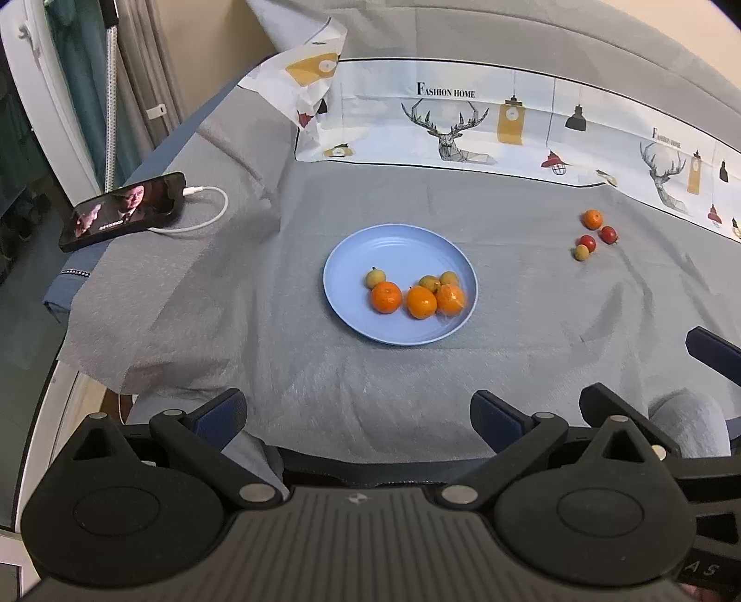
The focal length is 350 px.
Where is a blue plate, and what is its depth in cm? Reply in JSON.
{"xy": [410, 253], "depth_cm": 47.3}
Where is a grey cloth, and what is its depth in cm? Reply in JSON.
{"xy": [209, 310], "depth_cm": 32.3}
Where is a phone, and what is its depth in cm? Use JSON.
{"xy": [150, 203], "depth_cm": 29.9}
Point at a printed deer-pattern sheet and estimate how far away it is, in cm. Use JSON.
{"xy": [379, 111], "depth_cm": 66.5}
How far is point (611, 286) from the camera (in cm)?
44.7
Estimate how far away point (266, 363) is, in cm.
38.6
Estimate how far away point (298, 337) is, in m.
0.41
